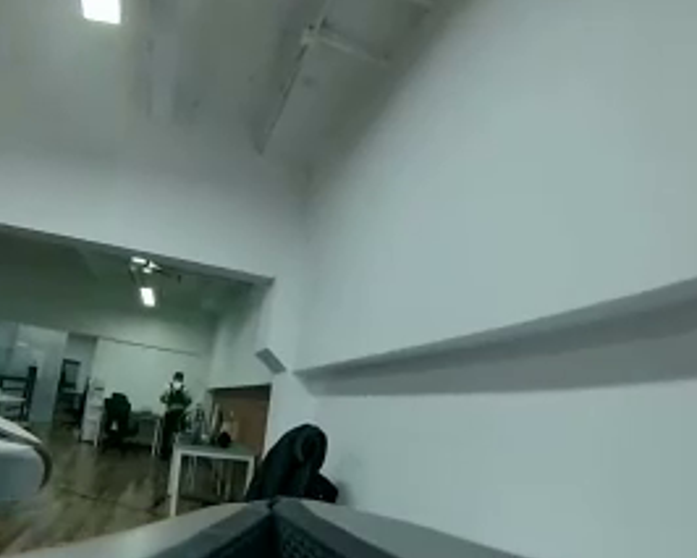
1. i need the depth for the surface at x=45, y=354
approximately 447 cm
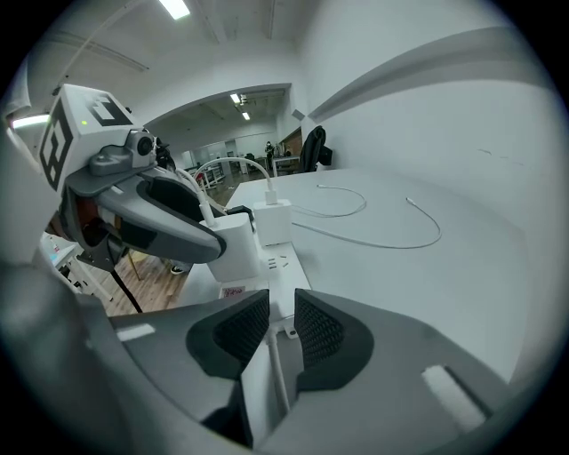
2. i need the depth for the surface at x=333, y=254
approximately 20 cm
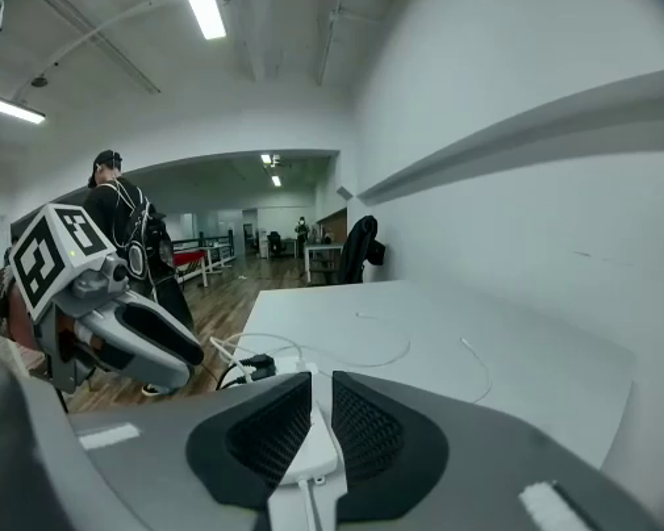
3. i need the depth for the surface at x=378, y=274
approximately 244 cm
